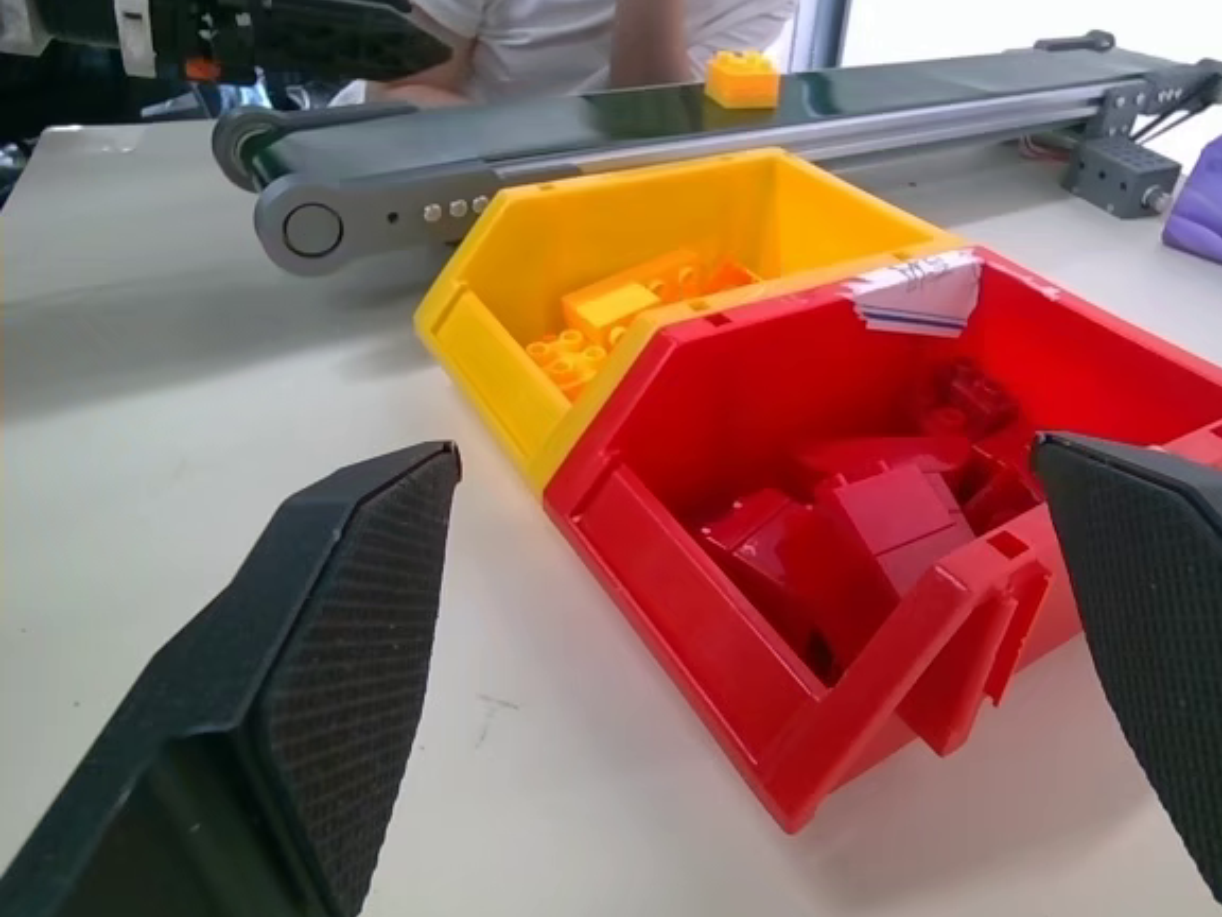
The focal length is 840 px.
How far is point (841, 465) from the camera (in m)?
0.265
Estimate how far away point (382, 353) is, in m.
0.363
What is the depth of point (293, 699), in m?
0.060
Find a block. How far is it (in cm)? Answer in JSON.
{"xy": [743, 79], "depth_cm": 47.4}
